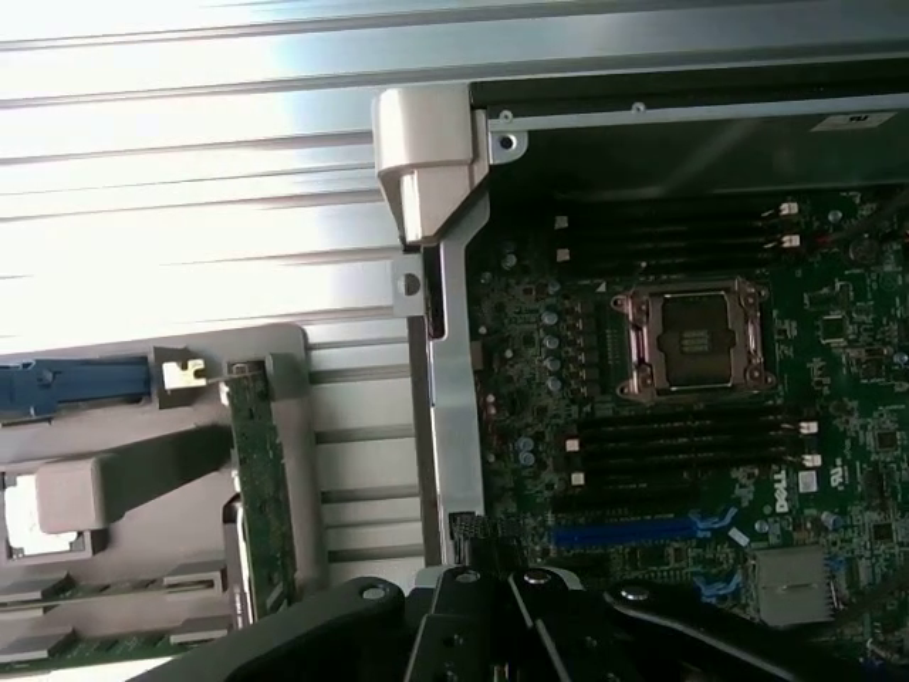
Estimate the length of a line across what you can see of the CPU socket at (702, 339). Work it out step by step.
Real span ≈ 8.4 cm
Endpoints: (630, 345), (760, 335)
Span in pixels = √((760 - 630)² + (345 - 335)²) = 130 px
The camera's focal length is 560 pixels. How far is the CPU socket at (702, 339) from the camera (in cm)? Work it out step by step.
Depth = focal length × real span / span in pixels = 560 × 8.4 / 130 = 36.2 cm
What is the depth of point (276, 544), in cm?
32.2
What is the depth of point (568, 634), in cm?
8.4
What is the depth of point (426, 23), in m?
0.37
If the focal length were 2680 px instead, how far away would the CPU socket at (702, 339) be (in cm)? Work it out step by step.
Depth = focal length × real span / span in pixels = 2680 × 8.4 / 130 = 173.2 cm
